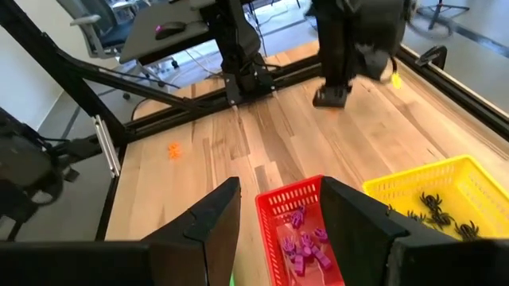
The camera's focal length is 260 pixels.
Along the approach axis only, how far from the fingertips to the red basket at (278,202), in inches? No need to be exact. approx. 10 inches
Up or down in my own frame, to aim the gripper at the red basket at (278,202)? down
